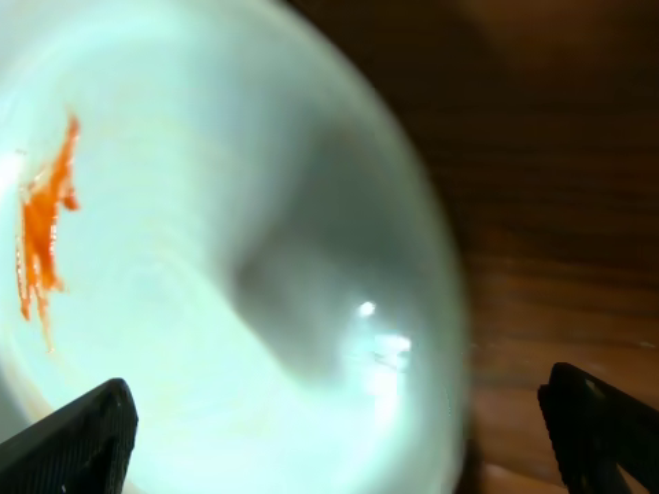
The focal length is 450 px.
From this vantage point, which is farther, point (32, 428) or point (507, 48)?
point (507, 48)

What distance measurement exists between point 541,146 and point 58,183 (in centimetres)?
16.6

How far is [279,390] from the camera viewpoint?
152 mm

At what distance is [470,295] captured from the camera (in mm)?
138

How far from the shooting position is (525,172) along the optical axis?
0.131 metres

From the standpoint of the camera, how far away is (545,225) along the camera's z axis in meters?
0.131

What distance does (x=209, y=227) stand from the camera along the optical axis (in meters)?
0.152

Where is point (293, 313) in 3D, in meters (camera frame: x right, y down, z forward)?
(-0.012, 0.022, 0.148)

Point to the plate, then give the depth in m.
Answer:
(195,247), 0.154 m

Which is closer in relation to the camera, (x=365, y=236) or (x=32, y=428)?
(x=32, y=428)

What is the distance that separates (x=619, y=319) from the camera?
5.08 inches

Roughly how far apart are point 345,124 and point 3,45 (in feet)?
0.427

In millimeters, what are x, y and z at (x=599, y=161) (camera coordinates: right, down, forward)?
(77, -24, 126)

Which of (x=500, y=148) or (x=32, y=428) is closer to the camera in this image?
(x=32, y=428)

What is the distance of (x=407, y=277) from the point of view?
0.459 feet

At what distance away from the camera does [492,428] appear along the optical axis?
140mm

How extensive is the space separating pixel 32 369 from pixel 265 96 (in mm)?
142

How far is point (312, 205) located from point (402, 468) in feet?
0.296
